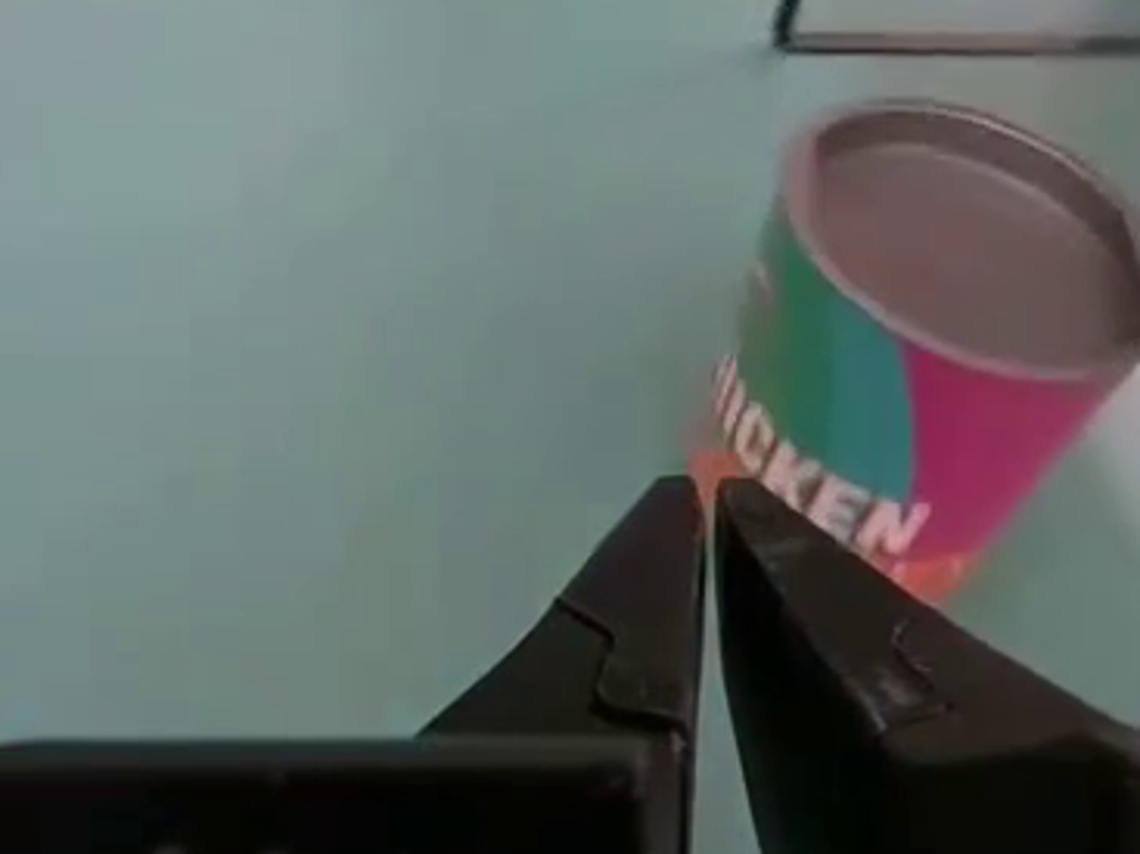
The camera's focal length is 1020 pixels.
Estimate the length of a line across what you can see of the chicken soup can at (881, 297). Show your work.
True span ~ 5.7 cm
Endpoints: (769, 220), (1076, 431)
Span in the image = sqrt((1076 - 769)**2 + (431 - 220)**2) = 373 px
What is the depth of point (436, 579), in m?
0.195
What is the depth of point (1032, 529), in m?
0.228
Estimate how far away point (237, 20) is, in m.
0.303
